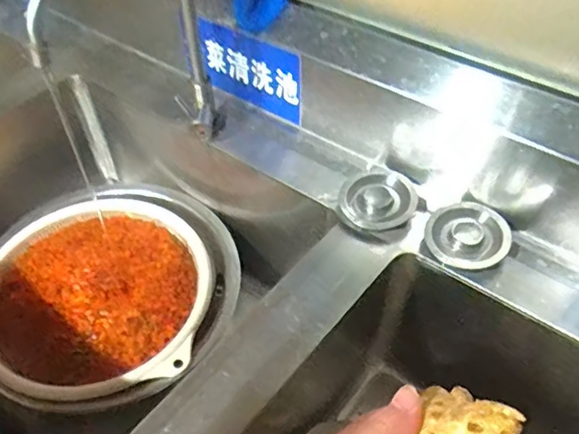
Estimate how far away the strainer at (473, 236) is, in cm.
58.1
